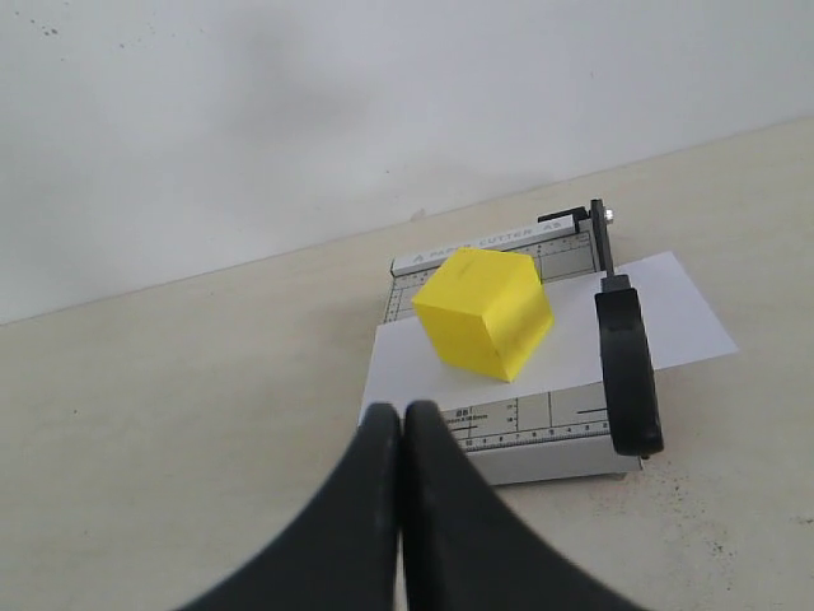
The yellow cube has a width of 82 millimeters.
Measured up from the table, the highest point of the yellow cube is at 98 millimeters.
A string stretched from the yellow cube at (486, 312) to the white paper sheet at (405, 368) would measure 106 millimeters.
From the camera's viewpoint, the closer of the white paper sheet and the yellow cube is the yellow cube.
